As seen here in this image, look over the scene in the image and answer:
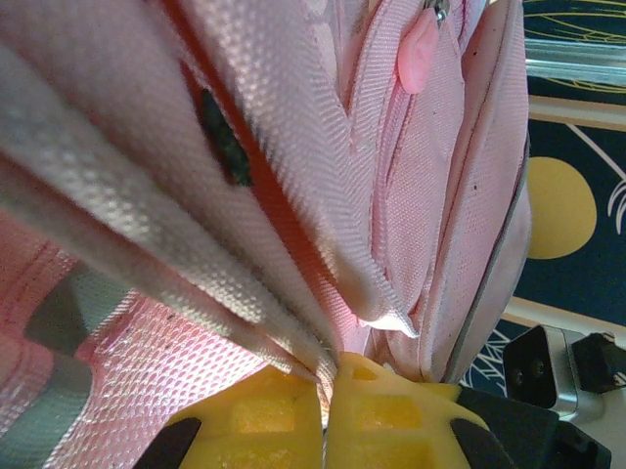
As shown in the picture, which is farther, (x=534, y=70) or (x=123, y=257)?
(x=534, y=70)

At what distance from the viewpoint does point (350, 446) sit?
5.8 centimetres

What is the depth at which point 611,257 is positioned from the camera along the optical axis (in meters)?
0.616

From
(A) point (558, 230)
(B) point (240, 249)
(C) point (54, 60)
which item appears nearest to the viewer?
(C) point (54, 60)

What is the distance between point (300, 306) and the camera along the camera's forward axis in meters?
0.081

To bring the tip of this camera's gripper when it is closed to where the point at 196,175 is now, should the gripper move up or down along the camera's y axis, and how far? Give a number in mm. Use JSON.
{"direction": "up", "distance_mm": 44}

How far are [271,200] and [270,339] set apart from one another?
0.029 m

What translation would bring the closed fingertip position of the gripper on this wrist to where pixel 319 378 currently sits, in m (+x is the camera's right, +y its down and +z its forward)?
(0.000, -0.005, -0.014)

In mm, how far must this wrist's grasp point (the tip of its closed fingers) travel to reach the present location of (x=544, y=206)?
688

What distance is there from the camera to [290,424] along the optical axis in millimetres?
63

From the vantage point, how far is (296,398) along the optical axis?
71mm

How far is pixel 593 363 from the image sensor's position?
179 mm

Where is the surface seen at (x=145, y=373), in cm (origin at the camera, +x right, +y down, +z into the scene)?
(-3.9, 3.2, 9.1)

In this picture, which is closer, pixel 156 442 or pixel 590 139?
pixel 156 442

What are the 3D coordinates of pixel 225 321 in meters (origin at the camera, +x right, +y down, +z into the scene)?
(-0.016, 0.016, 0.073)

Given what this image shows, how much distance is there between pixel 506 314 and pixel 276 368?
0.664m

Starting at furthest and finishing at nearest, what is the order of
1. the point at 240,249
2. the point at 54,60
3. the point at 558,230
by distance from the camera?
1. the point at 558,230
2. the point at 240,249
3. the point at 54,60

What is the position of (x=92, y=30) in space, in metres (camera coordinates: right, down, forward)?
(-0.028, -0.027, 0.050)

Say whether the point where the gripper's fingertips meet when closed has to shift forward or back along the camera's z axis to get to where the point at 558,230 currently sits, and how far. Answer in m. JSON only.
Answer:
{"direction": "forward", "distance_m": 0.548}

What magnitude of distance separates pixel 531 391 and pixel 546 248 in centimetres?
53.2

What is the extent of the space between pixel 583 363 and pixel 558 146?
1.970 feet

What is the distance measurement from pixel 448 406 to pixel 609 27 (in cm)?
75.5

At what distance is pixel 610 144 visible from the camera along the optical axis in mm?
636

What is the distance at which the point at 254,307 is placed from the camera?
0.240 ft

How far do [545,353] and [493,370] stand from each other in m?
0.513

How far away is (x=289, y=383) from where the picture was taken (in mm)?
77

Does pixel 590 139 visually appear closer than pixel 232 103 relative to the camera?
No
